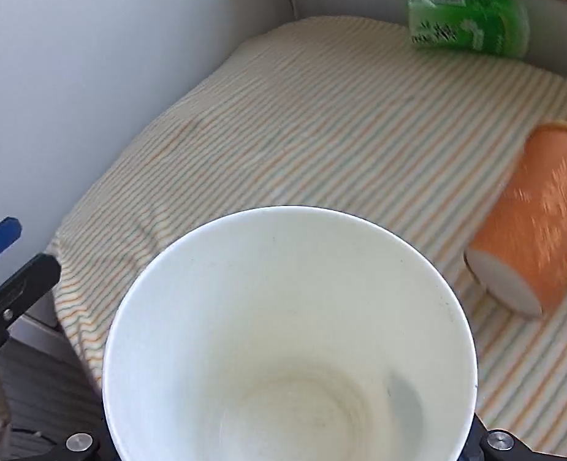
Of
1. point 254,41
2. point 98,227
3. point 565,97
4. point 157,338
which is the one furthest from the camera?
point 254,41

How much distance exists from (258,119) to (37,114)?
267 millimetres

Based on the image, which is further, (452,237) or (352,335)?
(452,237)

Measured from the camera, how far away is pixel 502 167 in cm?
23.0

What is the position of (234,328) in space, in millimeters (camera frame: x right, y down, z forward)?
(-14, 28, 104)

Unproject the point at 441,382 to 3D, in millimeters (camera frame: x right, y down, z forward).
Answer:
(37, 35, 77)

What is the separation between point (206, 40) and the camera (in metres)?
0.470

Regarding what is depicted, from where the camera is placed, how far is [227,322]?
102 millimetres

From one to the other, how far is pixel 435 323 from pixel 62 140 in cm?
46.3

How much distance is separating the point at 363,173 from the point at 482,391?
17.0cm

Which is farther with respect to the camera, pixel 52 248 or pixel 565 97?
pixel 52 248

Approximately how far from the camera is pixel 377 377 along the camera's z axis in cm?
10.1

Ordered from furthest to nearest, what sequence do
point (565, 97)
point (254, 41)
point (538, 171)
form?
point (254, 41), point (565, 97), point (538, 171)

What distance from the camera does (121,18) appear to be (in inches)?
14.88

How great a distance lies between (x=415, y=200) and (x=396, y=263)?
0.169 meters

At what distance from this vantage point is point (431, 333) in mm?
82

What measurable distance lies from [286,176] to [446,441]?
0.809 ft

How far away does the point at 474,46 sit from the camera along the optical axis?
0.295 metres

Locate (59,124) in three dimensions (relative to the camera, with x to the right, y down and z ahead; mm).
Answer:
(-270, -134, 388)

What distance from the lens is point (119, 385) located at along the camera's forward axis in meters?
0.071

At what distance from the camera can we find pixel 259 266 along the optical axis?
97 mm

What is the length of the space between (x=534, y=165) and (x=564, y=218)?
3.1 cm

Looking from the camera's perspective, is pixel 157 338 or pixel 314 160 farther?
pixel 314 160
